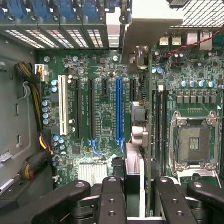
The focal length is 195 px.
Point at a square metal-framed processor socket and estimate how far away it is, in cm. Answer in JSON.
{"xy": [193, 143], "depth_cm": 30.0}
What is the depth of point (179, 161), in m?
0.299
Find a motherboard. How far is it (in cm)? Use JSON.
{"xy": [197, 86], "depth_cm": 29.2}
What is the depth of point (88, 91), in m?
0.285
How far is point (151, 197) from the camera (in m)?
0.112
